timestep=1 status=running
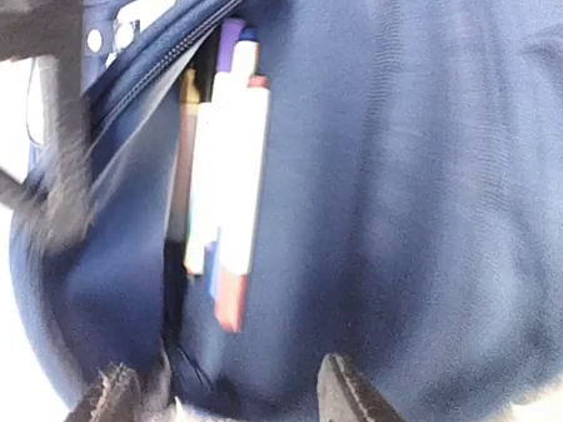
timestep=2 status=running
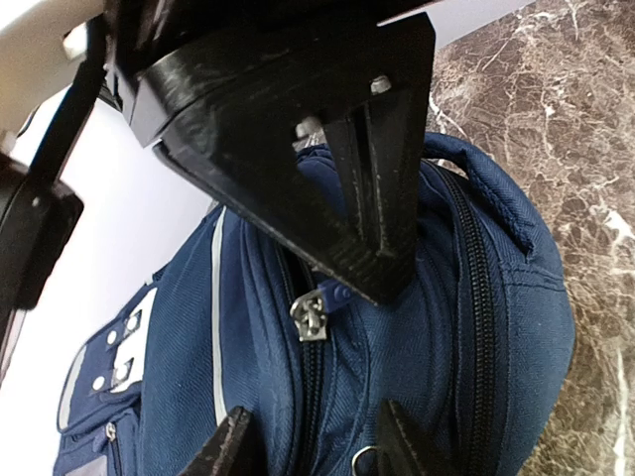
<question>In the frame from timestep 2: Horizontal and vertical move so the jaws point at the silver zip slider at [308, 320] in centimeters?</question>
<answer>left: 0.3; up: 2.5</answer>
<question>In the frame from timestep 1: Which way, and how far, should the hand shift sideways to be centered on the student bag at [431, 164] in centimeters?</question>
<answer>right: 7.4</answer>
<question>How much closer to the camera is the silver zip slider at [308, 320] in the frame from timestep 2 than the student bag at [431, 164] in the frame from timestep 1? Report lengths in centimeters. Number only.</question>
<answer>4.5</answer>
